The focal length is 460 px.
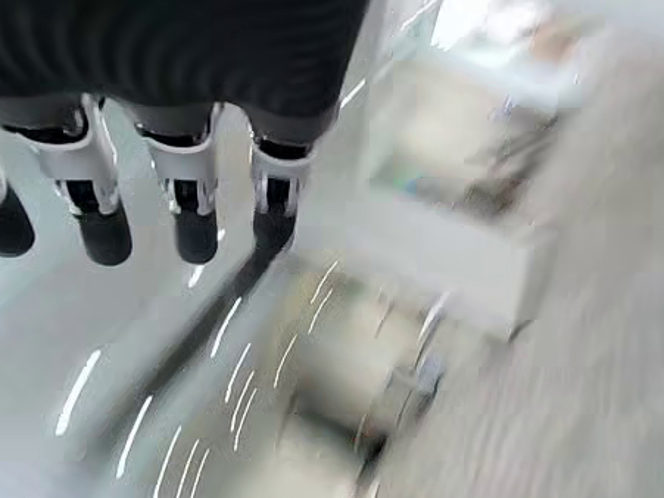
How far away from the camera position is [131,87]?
65mm

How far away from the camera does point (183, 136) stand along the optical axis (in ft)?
0.35

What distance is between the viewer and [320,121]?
0.290 ft

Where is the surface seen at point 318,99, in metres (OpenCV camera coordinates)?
(-0.002, -0.025, 0.079)

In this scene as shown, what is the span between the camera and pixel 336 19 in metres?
0.07

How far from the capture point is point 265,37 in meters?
0.06

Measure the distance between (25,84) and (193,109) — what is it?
1.04 inches

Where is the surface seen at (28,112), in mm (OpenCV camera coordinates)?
(-45, -20, 72)

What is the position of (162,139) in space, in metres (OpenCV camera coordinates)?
(-0.038, -0.025, 0.108)

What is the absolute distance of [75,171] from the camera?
0.452ft

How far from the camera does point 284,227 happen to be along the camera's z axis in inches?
5.49

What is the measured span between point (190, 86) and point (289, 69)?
1.4cm

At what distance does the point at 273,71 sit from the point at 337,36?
0.01 metres

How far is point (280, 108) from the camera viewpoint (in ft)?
0.26

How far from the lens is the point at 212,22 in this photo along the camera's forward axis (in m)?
0.06
